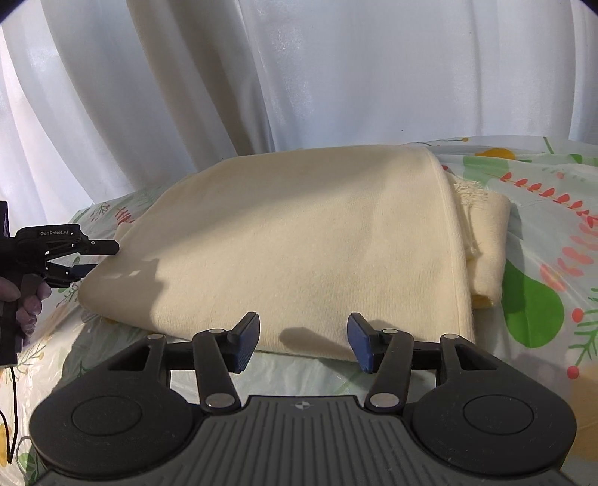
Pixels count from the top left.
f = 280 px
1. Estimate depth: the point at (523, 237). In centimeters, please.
The camera is 18 centimeters from the point at (523, 237).
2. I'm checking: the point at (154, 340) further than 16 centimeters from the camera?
nope
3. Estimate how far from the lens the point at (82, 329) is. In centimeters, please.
25 centimeters or so.
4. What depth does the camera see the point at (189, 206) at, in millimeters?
The camera is 321 millimeters from the point at (189, 206).
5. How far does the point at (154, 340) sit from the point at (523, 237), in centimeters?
I get 26 centimeters.
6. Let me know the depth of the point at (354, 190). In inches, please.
Maybe 10 inches.
